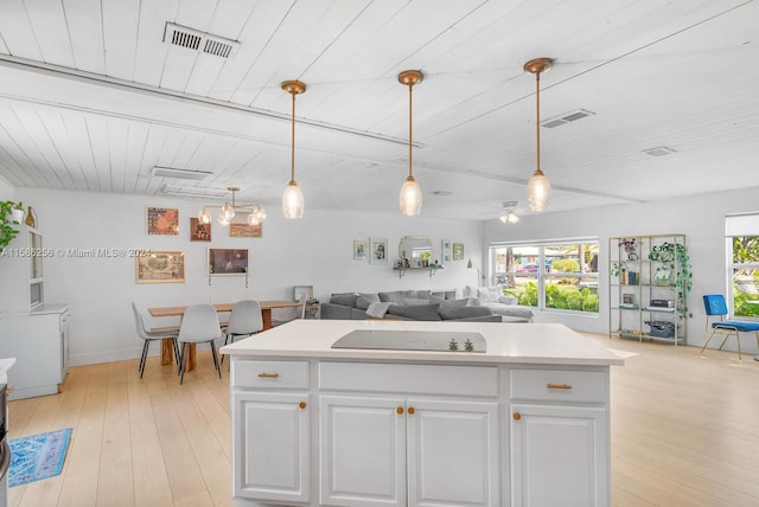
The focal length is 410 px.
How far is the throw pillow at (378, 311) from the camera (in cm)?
580.5
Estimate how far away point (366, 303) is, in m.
6.607
